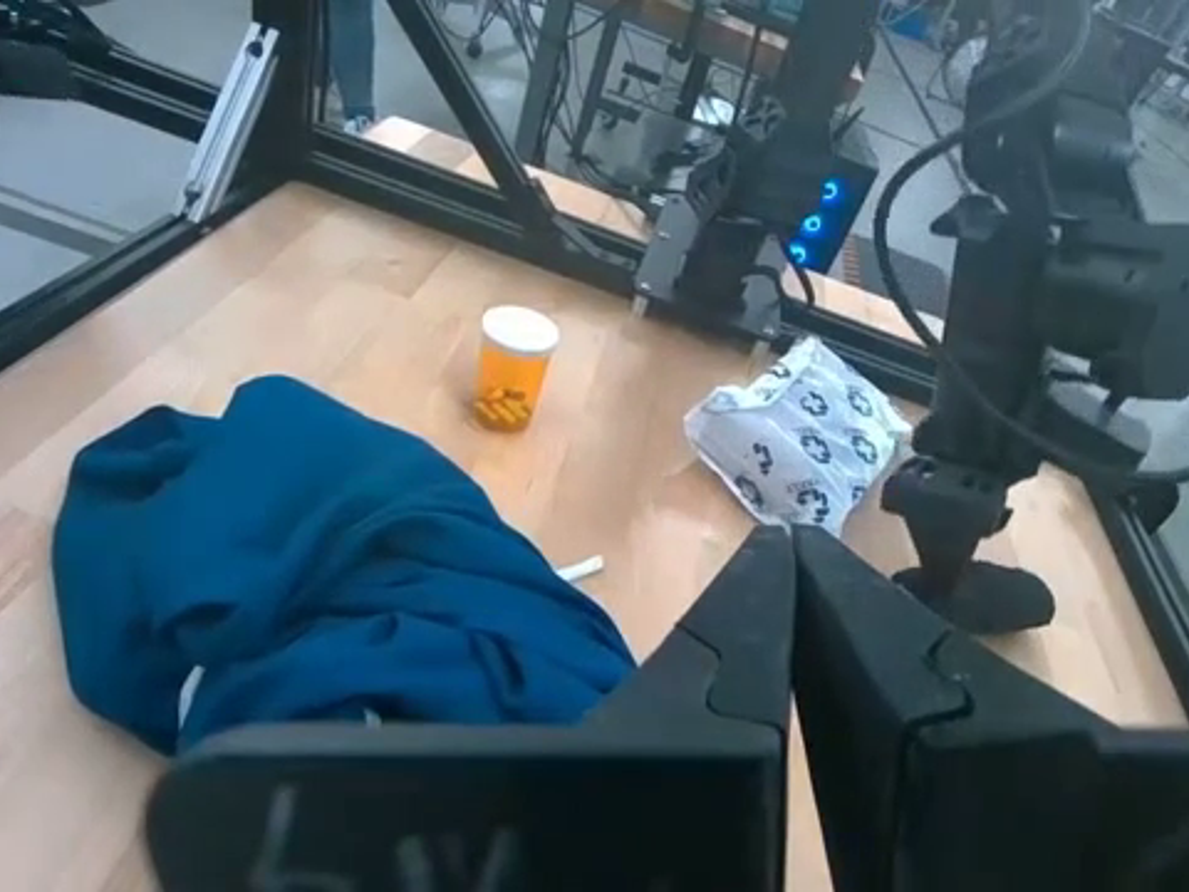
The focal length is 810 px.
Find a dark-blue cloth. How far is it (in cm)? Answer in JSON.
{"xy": [286, 553], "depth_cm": 28.5}
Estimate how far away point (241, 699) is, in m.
0.247
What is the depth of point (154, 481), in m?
0.345
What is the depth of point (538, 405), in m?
0.527
